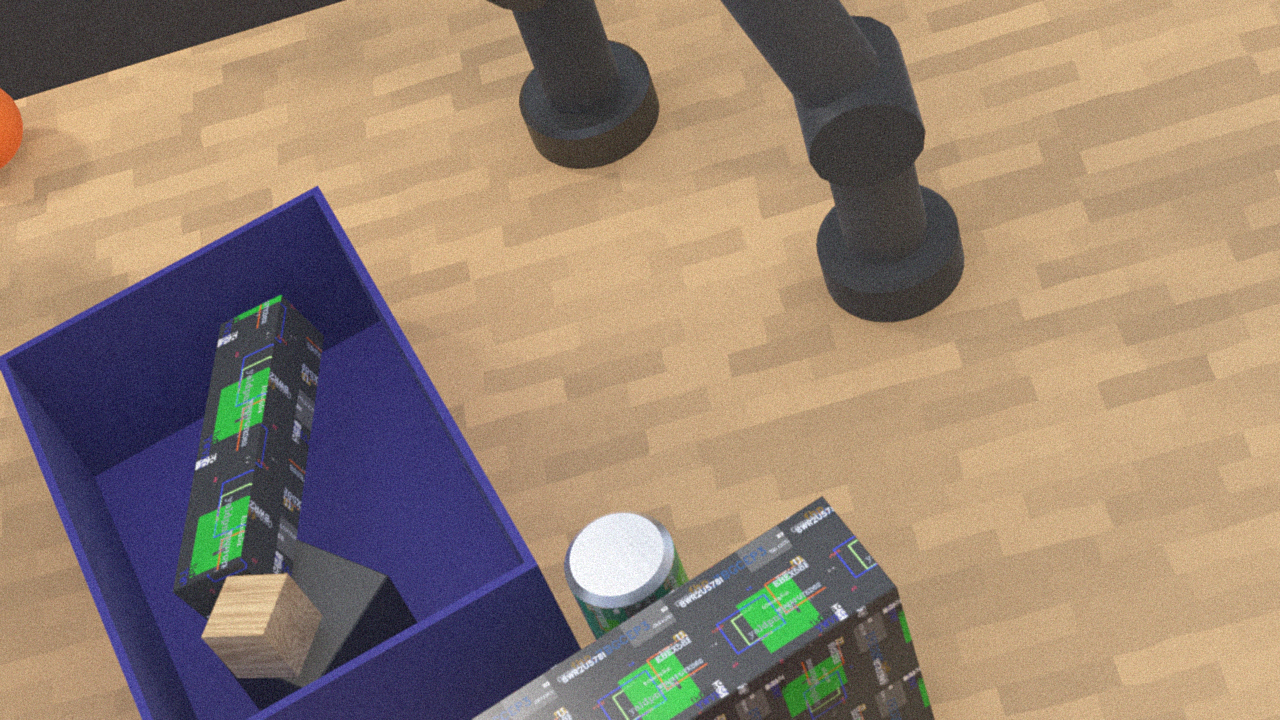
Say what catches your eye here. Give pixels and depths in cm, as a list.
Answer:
- box (250, 453): 119.6 cm

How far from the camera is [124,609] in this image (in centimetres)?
119.7

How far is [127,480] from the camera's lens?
1348 millimetres

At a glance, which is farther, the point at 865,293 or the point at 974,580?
the point at 865,293

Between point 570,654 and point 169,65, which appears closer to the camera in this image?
point 570,654

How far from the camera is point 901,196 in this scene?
4.046 ft

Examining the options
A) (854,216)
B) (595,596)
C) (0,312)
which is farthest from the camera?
(0,312)

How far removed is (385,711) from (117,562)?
21.9 centimetres

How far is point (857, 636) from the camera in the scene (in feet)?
3.359

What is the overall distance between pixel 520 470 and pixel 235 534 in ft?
0.624

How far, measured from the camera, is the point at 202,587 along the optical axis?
1.157 meters

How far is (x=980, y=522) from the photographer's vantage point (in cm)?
119.9

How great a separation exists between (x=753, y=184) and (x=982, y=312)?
0.174m

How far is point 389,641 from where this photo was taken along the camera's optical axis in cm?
109.6

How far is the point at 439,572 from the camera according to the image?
1257 mm

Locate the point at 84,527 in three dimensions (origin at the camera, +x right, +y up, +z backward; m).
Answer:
(-0.292, -0.088, -1.215)

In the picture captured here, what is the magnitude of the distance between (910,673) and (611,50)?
0.480 metres

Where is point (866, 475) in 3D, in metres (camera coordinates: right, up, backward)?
(0.121, -0.062, -1.233)
